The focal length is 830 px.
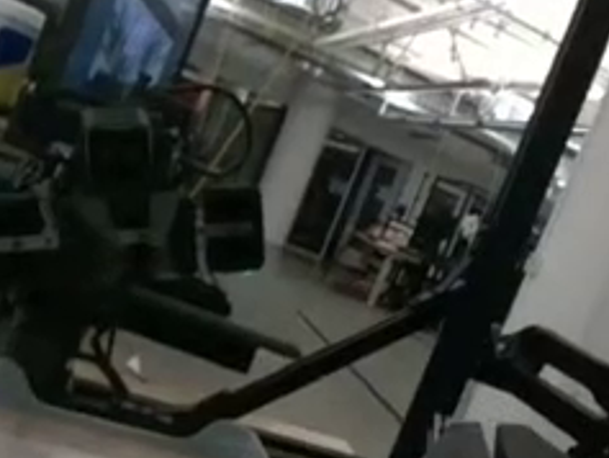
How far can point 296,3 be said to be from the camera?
4.705 meters

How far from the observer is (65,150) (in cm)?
58.2

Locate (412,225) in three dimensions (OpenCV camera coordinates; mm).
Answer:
(585, -17, 4425)

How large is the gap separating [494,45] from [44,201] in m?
4.267

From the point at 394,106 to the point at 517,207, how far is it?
3931 mm

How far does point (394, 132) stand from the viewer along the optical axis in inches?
177.26

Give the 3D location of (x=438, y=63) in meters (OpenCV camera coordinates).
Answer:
(0.744, -0.899, 4.599)

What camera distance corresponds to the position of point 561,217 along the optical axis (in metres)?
3.479

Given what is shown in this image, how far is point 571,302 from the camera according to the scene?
3377 mm

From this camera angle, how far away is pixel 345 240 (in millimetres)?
4446

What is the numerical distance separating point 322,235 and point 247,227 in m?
3.871

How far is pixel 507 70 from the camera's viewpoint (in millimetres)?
4531

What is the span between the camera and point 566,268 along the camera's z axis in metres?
3.409

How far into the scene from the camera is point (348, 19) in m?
4.668

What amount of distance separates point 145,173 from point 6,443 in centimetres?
18.6

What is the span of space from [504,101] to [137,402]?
415.0 centimetres

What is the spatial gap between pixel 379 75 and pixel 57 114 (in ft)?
13.597

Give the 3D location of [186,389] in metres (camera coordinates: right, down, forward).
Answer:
(-0.094, 0.132, 0.689)
